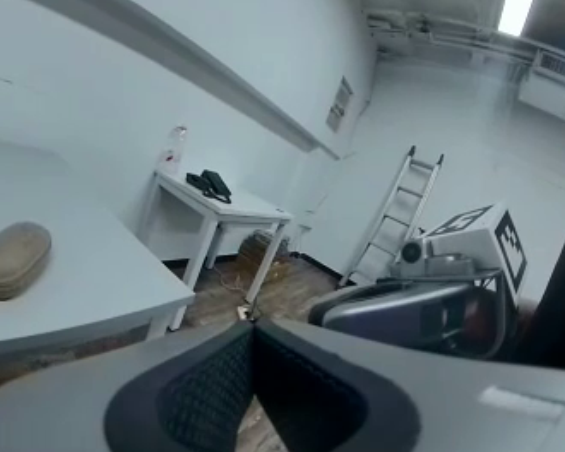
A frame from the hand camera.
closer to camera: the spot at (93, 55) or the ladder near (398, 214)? spot at (93, 55)
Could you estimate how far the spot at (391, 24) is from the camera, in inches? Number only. 87.5
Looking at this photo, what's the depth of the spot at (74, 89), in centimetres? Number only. 80.2
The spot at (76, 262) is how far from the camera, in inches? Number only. 14.3
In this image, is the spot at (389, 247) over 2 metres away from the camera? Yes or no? yes
